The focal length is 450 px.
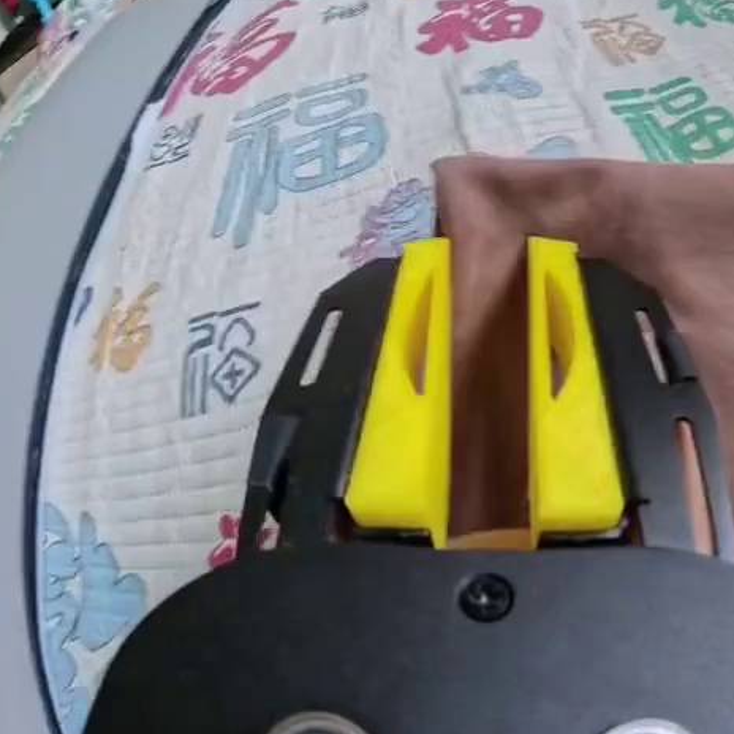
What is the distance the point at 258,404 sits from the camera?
238 mm

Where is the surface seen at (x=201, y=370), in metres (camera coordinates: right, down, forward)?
(-0.097, 0.005, 0.262)

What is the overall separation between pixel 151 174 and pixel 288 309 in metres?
0.254

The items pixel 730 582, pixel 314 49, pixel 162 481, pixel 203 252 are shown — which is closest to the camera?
pixel 730 582

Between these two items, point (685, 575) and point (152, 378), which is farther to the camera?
point (152, 378)

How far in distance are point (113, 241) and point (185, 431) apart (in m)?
0.211

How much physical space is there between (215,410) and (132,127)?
1.344ft

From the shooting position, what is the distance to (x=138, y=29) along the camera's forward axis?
2.367 feet

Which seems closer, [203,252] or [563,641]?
[563,641]

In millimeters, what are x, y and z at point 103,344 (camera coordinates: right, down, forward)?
(-191, -7, 306)

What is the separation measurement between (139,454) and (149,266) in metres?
0.142

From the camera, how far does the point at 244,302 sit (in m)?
0.272

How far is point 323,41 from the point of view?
42.2 cm

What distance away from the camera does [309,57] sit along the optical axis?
409 millimetres

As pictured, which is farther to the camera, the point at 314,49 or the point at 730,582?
the point at 314,49

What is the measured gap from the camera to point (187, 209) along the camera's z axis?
0.338m

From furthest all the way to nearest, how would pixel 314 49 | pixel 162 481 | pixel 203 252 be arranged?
pixel 314 49
pixel 203 252
pixel 162 481

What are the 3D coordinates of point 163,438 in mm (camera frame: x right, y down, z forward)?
(-117, 44, 252)

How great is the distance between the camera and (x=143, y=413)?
26.6cm

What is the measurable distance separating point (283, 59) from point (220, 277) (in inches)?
12.03

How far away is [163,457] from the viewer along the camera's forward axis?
248 mm

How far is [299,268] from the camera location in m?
0.266

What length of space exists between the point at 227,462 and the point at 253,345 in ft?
0.214
